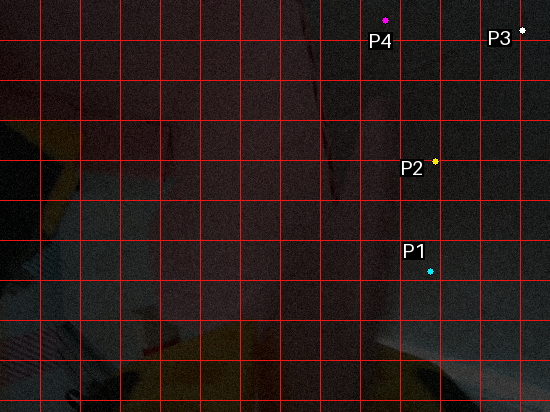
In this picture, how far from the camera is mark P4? 153 millimeters
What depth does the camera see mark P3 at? 118 millimeters
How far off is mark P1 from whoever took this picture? 144 millimeters
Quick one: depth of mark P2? 140 millimeters
